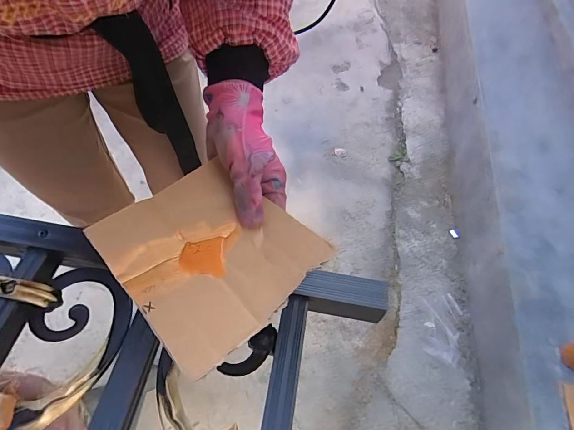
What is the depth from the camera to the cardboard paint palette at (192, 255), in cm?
29.5
